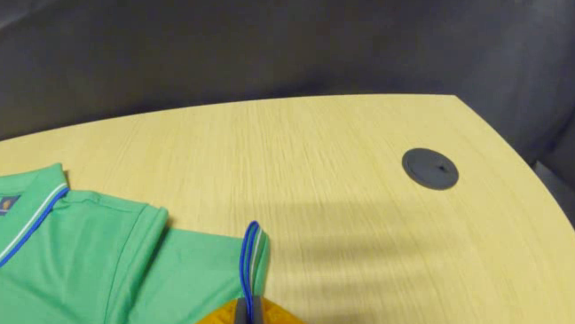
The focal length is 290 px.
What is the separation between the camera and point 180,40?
0.852ft

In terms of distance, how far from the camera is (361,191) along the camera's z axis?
0.697ft

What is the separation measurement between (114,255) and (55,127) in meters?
0.278

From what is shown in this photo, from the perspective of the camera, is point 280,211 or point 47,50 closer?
point 280,211

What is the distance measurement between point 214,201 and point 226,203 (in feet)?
0.034

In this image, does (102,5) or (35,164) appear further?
(35,164)

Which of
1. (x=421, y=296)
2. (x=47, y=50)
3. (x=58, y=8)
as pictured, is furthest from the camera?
(x=47, y=50)

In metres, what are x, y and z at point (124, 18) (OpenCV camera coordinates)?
(-0.159, -0.173, 0.225)

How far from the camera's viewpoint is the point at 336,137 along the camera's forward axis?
26.9cm

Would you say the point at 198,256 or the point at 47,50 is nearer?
the point at 198,256

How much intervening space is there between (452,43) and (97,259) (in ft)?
1.458

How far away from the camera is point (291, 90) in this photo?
33.4 centimetres

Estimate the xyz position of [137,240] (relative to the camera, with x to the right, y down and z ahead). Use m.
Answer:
(-0.100, 0.060, 0.167)

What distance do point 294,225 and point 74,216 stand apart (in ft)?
0.567

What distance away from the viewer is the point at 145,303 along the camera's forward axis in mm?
134

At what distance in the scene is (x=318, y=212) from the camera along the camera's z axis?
0.641 feet

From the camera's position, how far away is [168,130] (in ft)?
0.921

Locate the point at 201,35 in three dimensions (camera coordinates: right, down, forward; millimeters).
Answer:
(-83, -151, 261)

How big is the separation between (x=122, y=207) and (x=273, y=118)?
178 millimetres

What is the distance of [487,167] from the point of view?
23.7cm

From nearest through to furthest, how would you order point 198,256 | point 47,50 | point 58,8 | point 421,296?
point 421,296 → point 198,256 → point 58,8 → point 47,50

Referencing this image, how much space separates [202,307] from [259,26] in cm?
28.4

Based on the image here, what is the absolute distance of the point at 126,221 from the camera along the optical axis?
0.179 m
